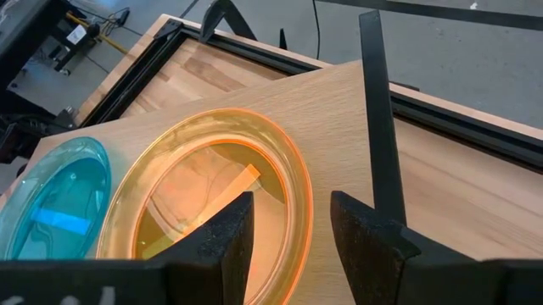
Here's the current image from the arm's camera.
Operator: Tool frame: the blue plate at 55,208's up/down offset from the tool axis?
Robot: Down by 9.3 centimetres.
Operator: how much further does the gripper need to advance to be level with the blue plate at 55,208
Robot: 14.0 centimetres.
Operator: Which way, and how far, should the hand shift sideways to be centered on the blue plate at 55,208?
Robot: Left by 22.6 centimetres.
